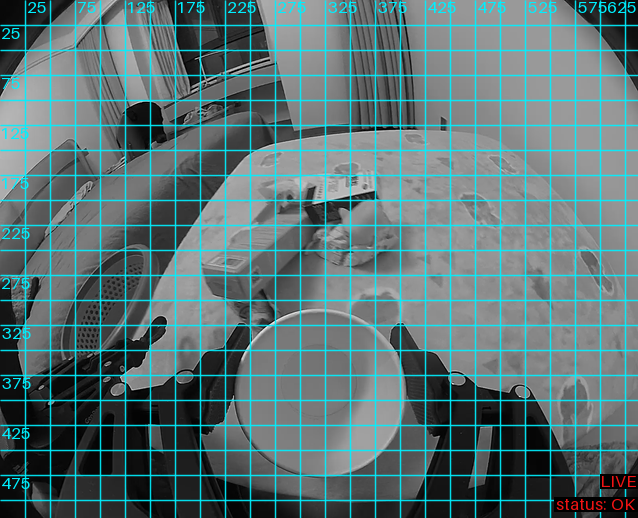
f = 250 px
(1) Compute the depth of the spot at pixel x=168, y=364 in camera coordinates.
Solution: Approximately 21.0 centimetres
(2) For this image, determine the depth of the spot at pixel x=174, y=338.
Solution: Approximately 23.3 centimetres
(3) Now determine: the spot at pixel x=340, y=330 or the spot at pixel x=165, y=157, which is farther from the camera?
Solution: The spot at pixel x=165, y=157
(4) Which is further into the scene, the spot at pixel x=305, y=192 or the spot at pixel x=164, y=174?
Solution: The spot at pixel x=164, y=174
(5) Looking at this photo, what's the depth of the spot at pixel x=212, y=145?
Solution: Approximately 79.6 centimetres
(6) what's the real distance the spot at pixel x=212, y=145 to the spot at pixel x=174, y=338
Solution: Approximately 84.1 centimetres
